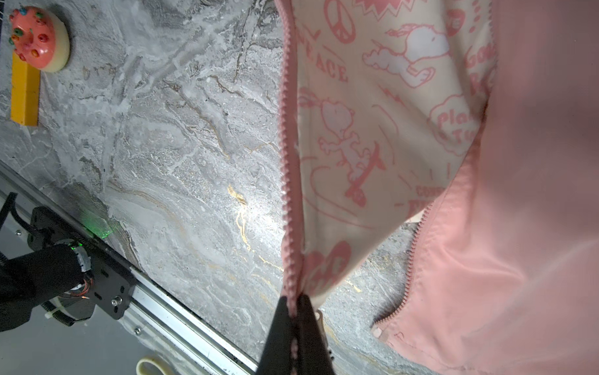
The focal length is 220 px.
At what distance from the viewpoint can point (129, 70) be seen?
263 millimetres

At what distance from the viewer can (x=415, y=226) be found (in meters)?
0.213

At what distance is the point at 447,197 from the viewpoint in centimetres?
20.0

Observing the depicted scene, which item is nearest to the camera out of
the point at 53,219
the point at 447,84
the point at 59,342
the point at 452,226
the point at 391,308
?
the point at 447,84

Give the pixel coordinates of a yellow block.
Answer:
[24, 93]

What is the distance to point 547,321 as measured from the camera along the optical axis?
0.193 m

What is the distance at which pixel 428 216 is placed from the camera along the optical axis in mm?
206

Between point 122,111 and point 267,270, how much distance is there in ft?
0.864

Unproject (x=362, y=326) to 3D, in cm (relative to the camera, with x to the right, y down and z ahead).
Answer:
(6.7, 13.9, 24.0)

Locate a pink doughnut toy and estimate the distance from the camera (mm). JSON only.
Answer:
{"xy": [38, 39], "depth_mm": 253}

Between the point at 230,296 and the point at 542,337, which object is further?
the point at 230,296

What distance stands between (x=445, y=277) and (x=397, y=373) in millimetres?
115

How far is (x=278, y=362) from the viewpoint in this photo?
6.2 cm

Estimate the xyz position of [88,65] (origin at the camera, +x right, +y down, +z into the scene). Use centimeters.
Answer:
(-27.6, -15.0, 27.7)

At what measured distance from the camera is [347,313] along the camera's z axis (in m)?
0.242

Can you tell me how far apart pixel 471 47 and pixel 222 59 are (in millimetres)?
229

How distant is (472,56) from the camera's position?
17.8cm

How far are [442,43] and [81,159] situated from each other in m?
0.448

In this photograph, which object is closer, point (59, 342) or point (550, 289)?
point (550, 289)
